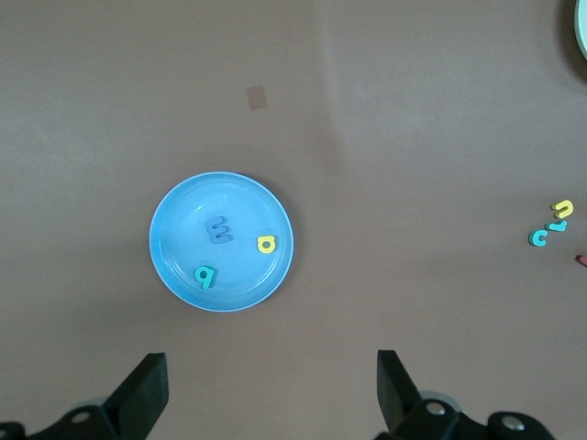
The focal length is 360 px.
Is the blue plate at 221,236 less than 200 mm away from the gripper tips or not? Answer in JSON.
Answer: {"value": false}
